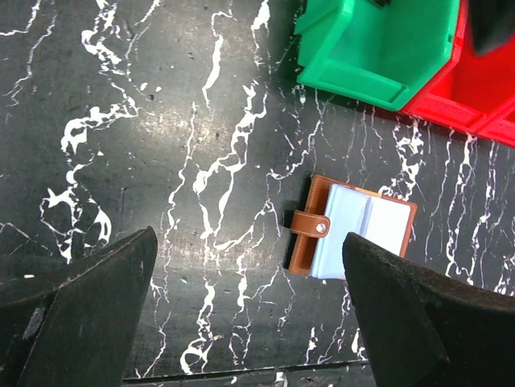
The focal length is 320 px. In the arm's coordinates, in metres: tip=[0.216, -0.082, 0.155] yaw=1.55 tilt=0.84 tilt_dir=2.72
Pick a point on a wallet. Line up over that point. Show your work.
Wallet: at (310, 223)
Where the gripper would land: (184, 199)
Error right in the image ~ 0.111 m
Error up in the image ~ -0.024 m
Image right, in the arm's axes = (cos(yaw), sin(yaw)) = (cos(1.55), sin(1.55)) = (0.021, 1.000)
Image up, in the arm's axes = (-sin(yaw), cos(yaw)) = (-1.000, 0.021)
Move = error right * image right + error up * image up = 0.111 * (0.021, 1.000) + (-0.024) * (-1.000, 0.021) = (0.026, 0.110) m
New position = tip + move = (0.216, -0.082) + (0.026, 0.110) = (0.242, 0.028) m
Distance to move = sqrt(0.026**2 + 0.110**2) = 0.113 m
Already lined up (within 0.02 m)? 0.113 >= 0.02, so no
